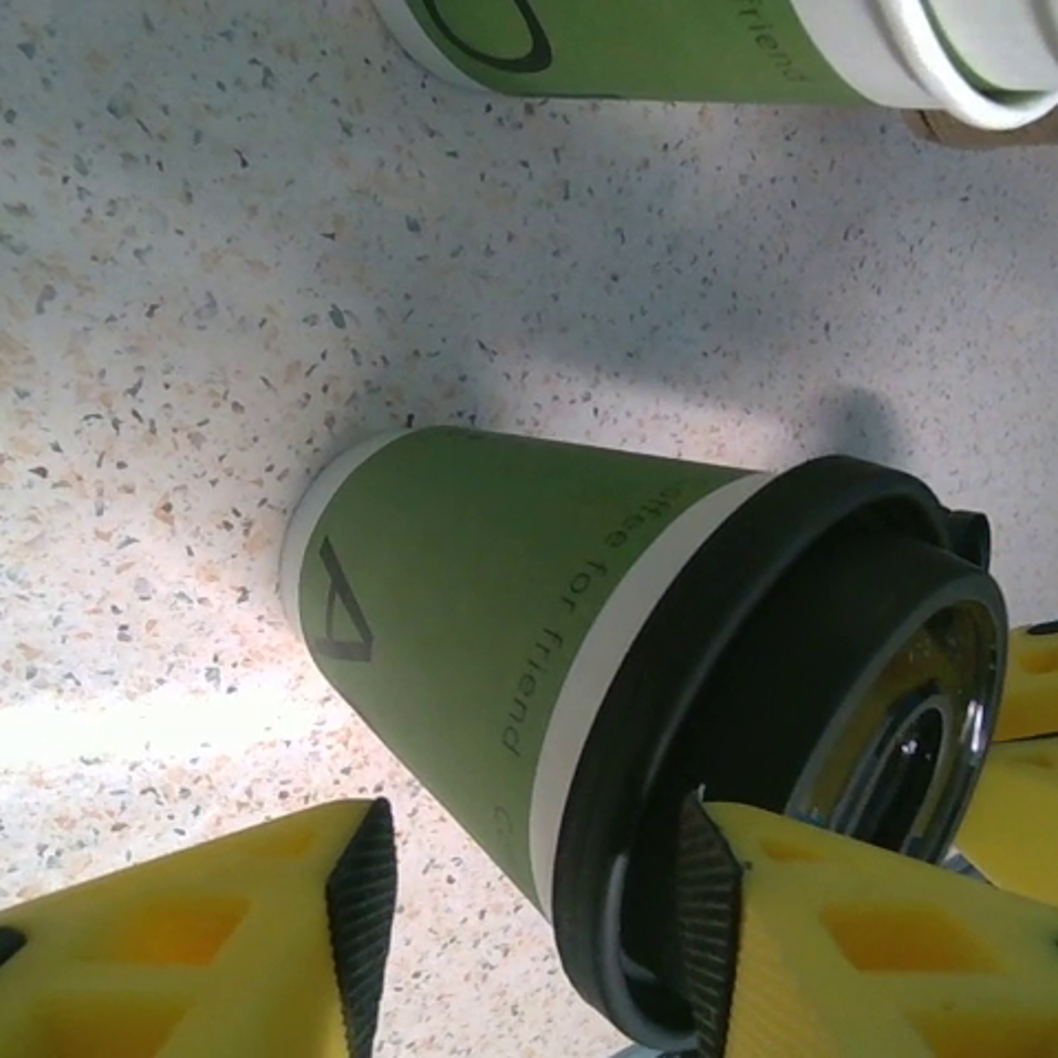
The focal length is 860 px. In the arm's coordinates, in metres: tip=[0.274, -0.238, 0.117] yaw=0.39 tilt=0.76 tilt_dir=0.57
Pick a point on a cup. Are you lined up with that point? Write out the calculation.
Cup: at (481, 596)
Spot straight below the gripper: (167, 568)
Error right in the picture ≈ 0.020 m
Error up in the picture ≈ 0.012 m (measured in the arm's xy plane; from this camera angle, the point appears below the landing spot)
Picture right, in the arm's axes = (cos(yaw), sin(yaw)) = (cos(0.39), sin(0.39)) = (0.925, 0.380)
Picture up, in the arm's axes = (-sin(yaw), cos(yaw)) = (-0.380, 0.925)
Move = error right × picture right + error up × picture up = 0.020 × (0.925, 0.380) + 0.012 × (-0.380, 0.925) = (0.014, 0.019) m
Target = tip + move = (0.274, -0.238) + (0.014, 0.019) = (0.288, -0.219) m
Length of the move = √(0.014² + 0.019²) = 0.024 m
Lined up (within 0.02 m)? 0.024 ≥ 0.02, so no
